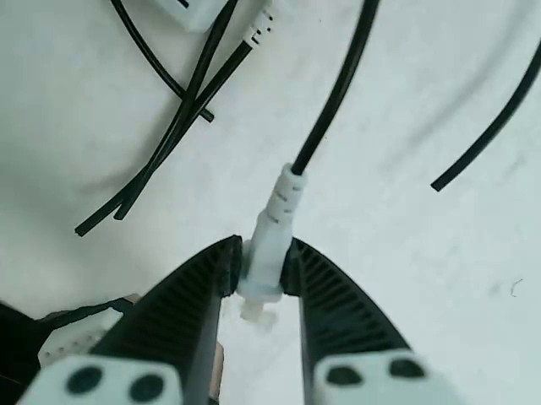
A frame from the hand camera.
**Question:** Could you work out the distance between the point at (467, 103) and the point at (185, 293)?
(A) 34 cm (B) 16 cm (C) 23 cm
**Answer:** (B)

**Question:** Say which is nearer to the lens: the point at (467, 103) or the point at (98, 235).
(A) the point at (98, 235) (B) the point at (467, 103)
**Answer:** (B)

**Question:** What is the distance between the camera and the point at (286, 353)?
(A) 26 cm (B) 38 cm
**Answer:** (A)

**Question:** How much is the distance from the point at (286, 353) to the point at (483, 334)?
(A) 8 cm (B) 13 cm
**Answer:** (B)

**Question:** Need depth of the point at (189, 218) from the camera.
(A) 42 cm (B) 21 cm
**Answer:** (B)

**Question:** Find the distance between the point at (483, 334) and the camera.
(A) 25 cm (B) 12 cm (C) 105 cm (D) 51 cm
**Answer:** (A)

